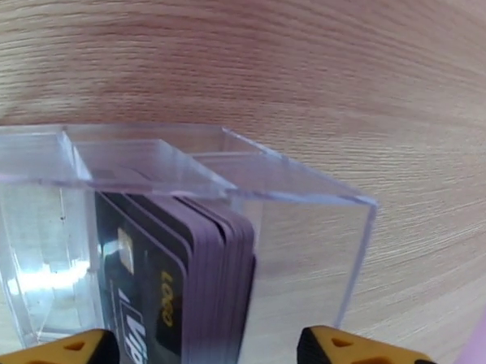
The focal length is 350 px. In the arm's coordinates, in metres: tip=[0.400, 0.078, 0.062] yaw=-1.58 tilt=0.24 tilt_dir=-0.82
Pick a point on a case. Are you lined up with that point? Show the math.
Case: at (51, 301)
Where the gripper would land: (212, 346)
Offset right in the image ≈ -0.064 m
Offset up in the image ≈ -0.022 m (measured in the arm's xy plane; from this camera angle, the point appears above the landing spot)
Image right, in the arm's axes = (cos(yaw), sin(yaw)) = (cos(-1.58), sin(-1.58)) = (-0.009, -1.000)
Image up, in the arm's axes = (-sin(yaw), cos(yaw)) = (1.000, -0.009)
Move = offset right × image right + offset up × image up = -0.064 × (-0.009, -1.000) + (-0.022) × (1.000, -0.009) = (-0.021, 0.064) m
New position = tip + move = (0.400, 0.078) + (-0.021, 0.064) = (0.379, 0.142) m
Length of the move = √((-0.021)² + 0.064²) = 0.067 m
Lined up (within 0.02 m)? 0.067 ≥ 0.02, so no
